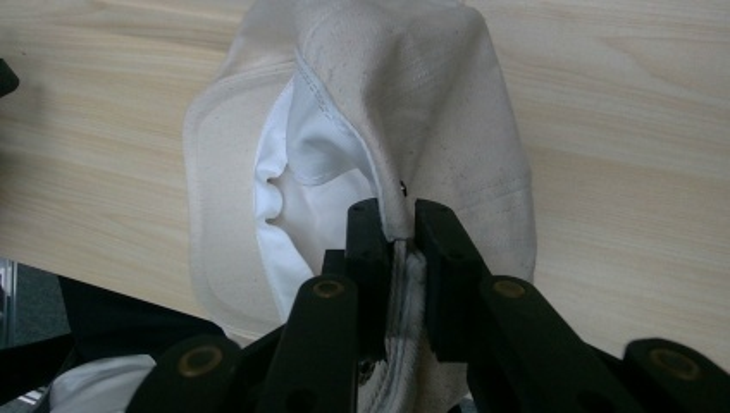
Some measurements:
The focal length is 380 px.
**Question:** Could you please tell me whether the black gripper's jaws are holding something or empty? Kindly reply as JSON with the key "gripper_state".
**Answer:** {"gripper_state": "holding something"}

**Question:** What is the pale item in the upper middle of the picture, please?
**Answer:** A beige cap

**Question:** I'd like to know which is nearer the camera: the cap at pixel (360, 112) or pixel (562, 90).
**Answer:** cap at pixel (360, 112)

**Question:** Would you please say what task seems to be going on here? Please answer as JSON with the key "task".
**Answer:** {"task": "gripping or handling a cap on a table"}

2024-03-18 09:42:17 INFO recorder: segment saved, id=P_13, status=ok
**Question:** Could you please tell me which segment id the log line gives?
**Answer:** P_13

